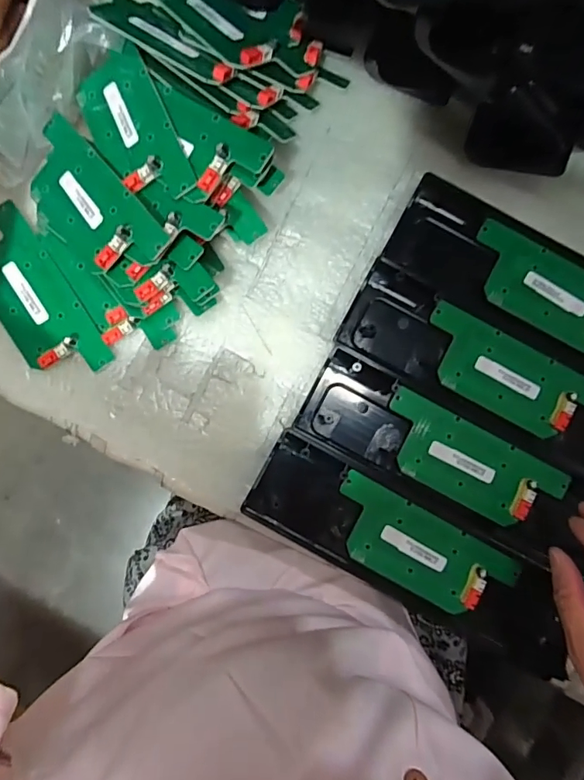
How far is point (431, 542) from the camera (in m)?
0.325
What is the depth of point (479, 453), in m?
0.330
